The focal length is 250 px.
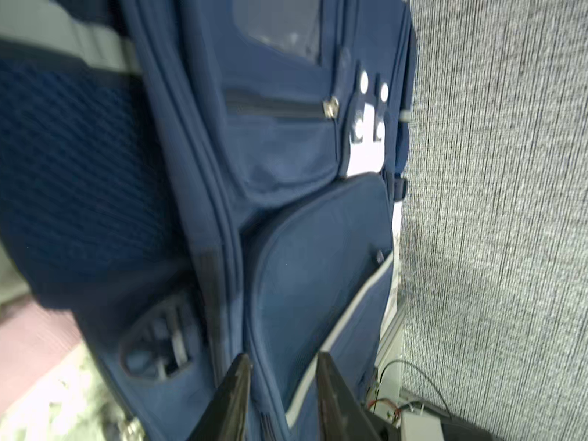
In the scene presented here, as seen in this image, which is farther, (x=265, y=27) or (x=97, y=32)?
(x=265, y=27)

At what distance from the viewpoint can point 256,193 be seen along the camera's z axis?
0.109 m

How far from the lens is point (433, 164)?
20.22 inches

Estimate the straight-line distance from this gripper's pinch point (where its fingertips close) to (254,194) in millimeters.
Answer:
64

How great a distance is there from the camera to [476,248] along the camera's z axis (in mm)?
513

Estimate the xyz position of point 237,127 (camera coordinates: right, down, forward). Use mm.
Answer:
(-22, -33, 92)

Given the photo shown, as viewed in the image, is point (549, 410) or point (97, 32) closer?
point (97, 32)

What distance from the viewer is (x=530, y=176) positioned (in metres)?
0.437

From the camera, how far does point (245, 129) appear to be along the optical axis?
0.310 ft

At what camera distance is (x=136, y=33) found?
0.066 metres

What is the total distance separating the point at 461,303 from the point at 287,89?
0.611 meters

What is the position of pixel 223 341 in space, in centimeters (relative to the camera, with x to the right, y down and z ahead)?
(-3.2, 5.2, 11.1)

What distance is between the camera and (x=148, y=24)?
67mm

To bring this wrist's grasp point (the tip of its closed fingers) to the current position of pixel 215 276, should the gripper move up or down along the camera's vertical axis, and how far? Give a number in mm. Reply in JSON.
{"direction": "up", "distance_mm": 29}

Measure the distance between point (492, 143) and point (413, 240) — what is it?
0.220 meters

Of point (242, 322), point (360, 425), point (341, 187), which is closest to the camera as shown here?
point (360, 425)

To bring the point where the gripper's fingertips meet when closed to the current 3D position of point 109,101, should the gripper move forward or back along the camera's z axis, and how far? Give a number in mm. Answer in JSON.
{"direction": "back", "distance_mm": 27}

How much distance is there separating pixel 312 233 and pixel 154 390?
0.104 metres

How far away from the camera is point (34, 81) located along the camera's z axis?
5.6 centimetres

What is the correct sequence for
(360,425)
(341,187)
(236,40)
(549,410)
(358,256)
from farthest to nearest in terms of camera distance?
(549,410)
(358,256)
(341,187)
(236,40)
(360,425)

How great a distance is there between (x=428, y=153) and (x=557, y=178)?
18.5 centimetres

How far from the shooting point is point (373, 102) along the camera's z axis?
0.217 m

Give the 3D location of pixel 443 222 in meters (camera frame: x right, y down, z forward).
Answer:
(0.303, 0.004, 0.532)

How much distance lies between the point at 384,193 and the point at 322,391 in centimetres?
21.2

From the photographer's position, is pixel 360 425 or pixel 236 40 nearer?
pixel 360 425

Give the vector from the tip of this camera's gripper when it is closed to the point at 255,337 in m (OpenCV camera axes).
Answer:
(-0.012, 0.004, 0.026)

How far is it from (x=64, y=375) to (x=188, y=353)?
5.4 cm
